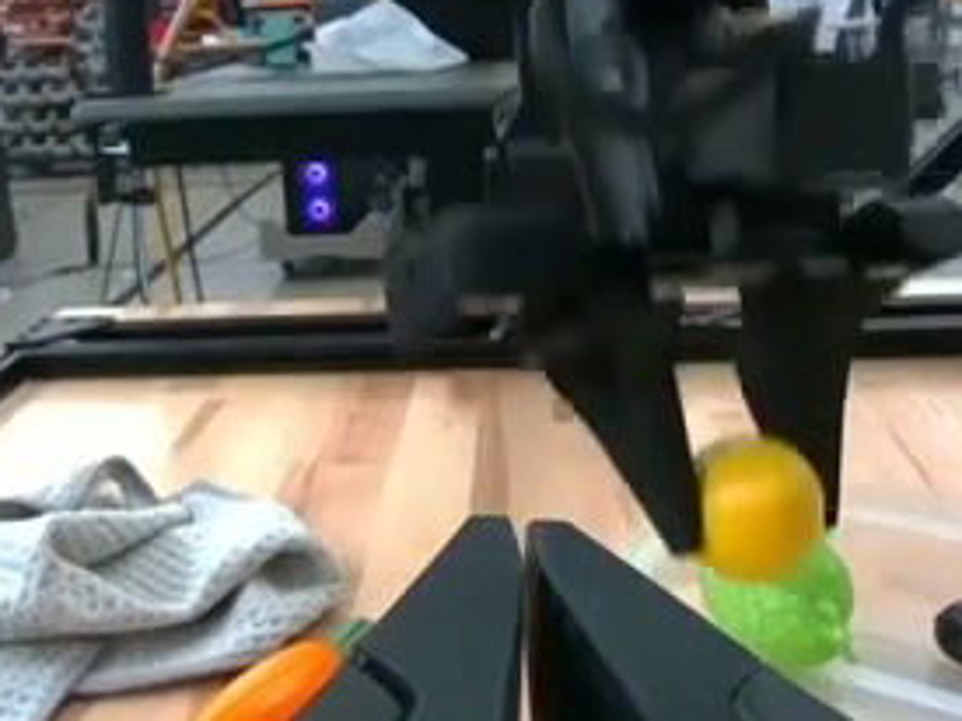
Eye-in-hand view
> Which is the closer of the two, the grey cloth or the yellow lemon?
yellow lemon
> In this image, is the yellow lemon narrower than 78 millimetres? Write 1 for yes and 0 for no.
1
